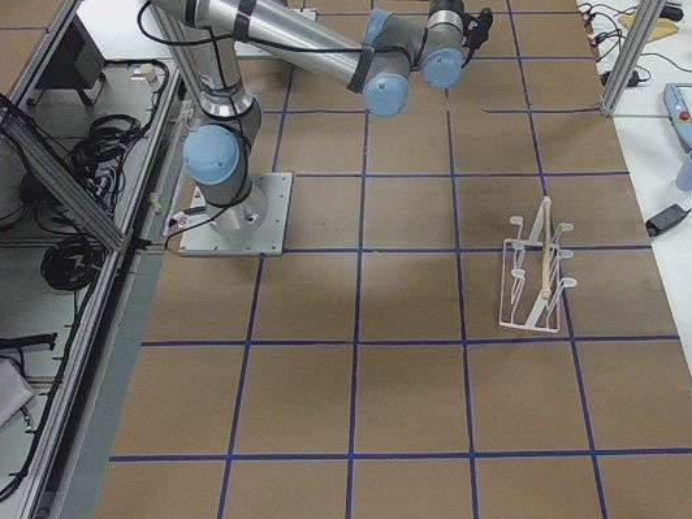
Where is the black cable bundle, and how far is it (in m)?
(96, 159), 2.171 m
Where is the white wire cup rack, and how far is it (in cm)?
(530, 266), 115.2 cm
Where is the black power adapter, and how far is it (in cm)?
(671, 216), 129.3 cm
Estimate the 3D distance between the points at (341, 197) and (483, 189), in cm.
37.5
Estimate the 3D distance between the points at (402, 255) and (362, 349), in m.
0.257
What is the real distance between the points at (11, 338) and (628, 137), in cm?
225.4
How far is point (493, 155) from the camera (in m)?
1.334
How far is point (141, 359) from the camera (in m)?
1.043
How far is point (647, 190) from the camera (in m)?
1.363
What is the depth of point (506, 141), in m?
1.355
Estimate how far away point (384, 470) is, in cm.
93.1
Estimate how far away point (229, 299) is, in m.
1.118
